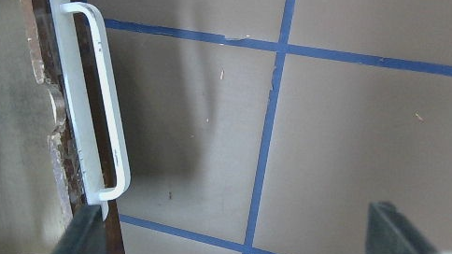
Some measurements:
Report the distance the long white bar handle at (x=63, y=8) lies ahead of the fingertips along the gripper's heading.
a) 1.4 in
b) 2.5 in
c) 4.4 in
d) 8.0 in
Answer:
d)
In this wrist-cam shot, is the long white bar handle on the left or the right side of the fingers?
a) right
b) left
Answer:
b)
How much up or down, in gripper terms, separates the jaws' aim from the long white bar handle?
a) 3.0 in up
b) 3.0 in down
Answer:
a)
